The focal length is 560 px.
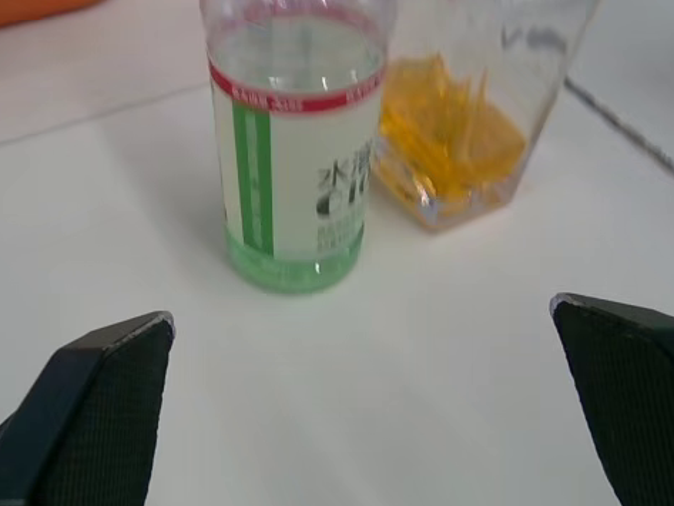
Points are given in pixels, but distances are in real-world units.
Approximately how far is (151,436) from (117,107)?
0.930 feet

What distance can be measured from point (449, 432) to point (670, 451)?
0.443ft

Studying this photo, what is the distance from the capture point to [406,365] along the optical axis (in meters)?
0.218

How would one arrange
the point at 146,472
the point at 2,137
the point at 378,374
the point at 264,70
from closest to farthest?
1. the point at 146,472
2. the point at 264,70
3. the point at 378,374
4. the point at 2,137

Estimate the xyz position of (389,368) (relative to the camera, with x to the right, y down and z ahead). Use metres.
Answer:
(0.020, 0.045, 0.217)

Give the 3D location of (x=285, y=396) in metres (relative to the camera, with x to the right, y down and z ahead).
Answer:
(-0.019, 0.053, 0.206)

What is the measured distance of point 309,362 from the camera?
0.216m

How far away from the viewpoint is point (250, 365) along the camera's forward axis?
21.2 cm

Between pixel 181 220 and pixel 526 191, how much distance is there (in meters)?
0.172

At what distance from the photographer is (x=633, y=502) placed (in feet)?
0.255

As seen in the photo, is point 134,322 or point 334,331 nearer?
point 134,322

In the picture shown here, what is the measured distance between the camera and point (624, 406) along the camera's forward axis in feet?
0.265

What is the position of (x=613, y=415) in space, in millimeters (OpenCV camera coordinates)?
(41, 24, 83)

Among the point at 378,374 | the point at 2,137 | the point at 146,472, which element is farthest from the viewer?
the point at 2,137

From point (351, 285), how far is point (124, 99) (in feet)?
0.628

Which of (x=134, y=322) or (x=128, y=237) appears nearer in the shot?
(x=134, y=322)

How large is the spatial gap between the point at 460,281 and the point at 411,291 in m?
0.024

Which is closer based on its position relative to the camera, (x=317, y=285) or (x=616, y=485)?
(x=616, y=485)

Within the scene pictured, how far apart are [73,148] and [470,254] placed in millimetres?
214

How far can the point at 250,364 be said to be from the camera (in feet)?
0.698

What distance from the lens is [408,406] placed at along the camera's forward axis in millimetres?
207

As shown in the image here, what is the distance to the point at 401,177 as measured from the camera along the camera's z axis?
0.869ft

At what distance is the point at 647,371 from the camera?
0.076 metres
